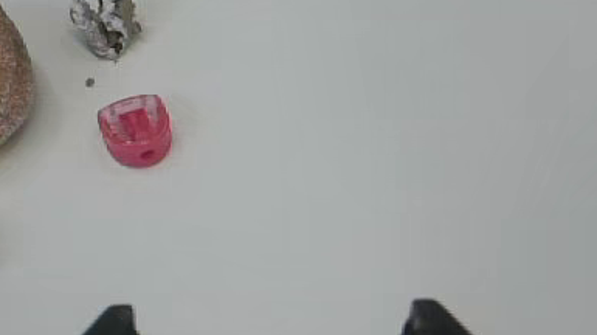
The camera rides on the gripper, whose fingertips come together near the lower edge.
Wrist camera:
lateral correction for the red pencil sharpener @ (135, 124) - Left
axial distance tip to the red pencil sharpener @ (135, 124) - 11.1 in
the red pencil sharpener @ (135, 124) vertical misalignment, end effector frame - Down by 3.0 in
